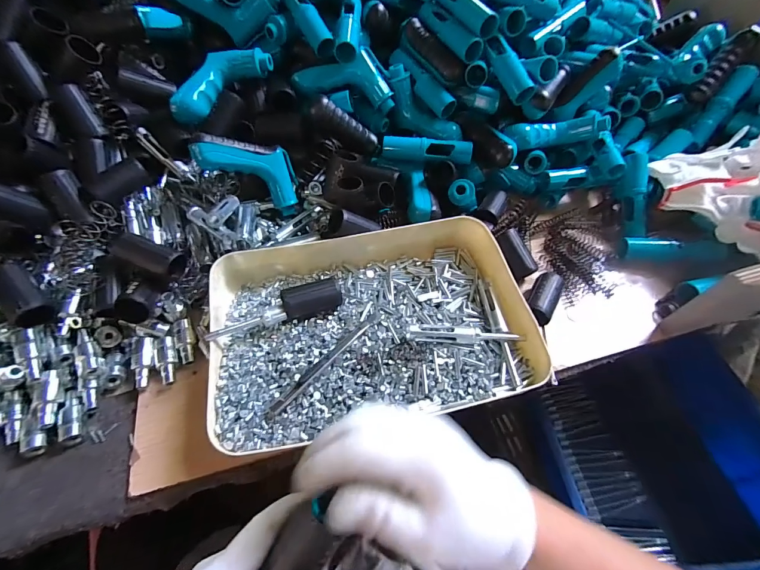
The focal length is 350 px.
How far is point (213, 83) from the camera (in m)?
0.436
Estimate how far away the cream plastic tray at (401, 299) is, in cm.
38.9
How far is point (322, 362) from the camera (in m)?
0.344
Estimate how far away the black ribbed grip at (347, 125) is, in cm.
47.8
